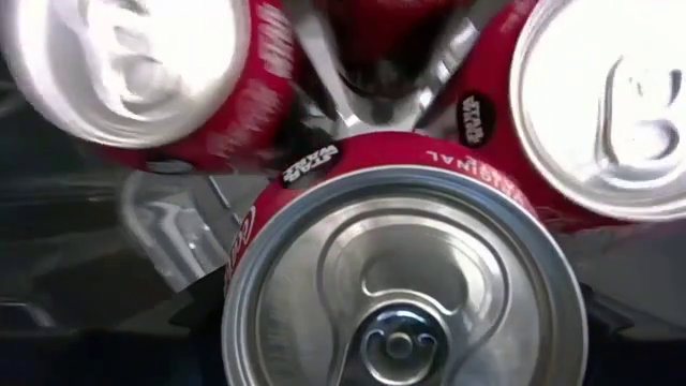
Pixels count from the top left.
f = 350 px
- what is distance of pixel (402, 240) to the camera
Tell me briefly.
- Pixel (402, 240) sits about 2.4 inches away.
- Depth to pixel (276, 306), please. Tell me briefly.
- About 2.5 inches.
- How far do you reckon pixel (298, 278) is from pixel (276, 306)? Tell me briefly.
- 0.3 inches or so.
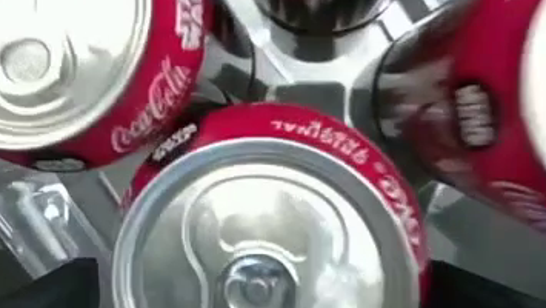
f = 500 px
- what is distance of pixel (371, 179) to the camera
Tell me briefly.
- Pixel (371, 179) sits about 3.5 inches away.
- Depth to pixel (268, 185), please. Tell me briefly.
- About 3.5 inches.
- How far do you reckon pixel (248, 50) is from pixel (268, 185)? Tell me briefly.
- 5.1 inches or so.
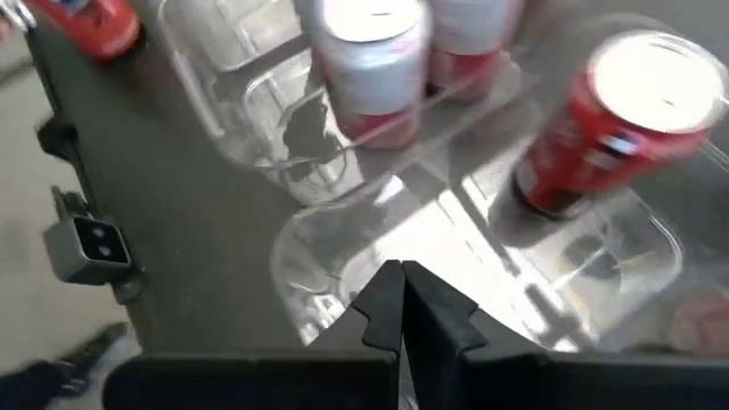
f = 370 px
- what is distance of pixel (248, 205) to the camera
Tell me briefly.
- Pixel (248, 205) sits about 12.4 inches away.
- Depth to pixel (300, 257), please. Tell me briefly.
- About 11.7 inches.
- How far do you reckon pixel (649, 30) is from pixel (432, 220)? Tell me briefly.
- 10.4 inches or so.
